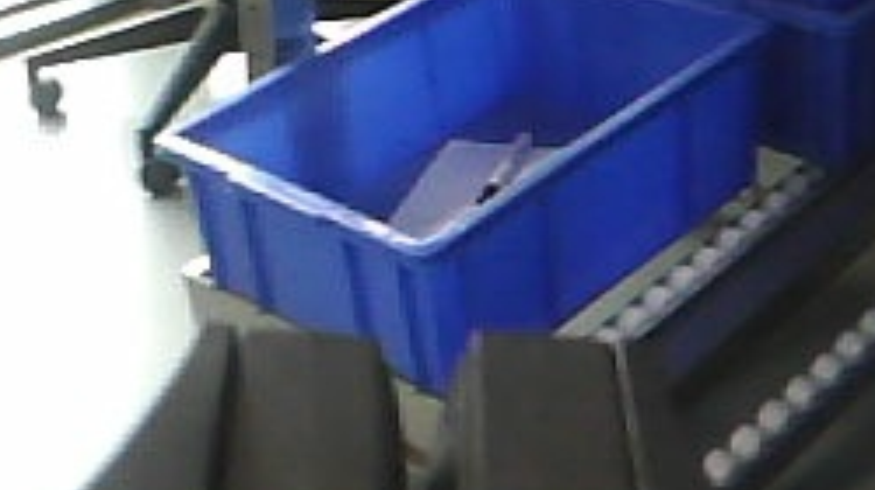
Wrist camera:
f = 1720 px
the blue rectangular plastic crate at (x=656, y=96) width across - 53 cm
camera-to-blue rectangular plastic crate at (x=656, y=96) distance - 143 cm
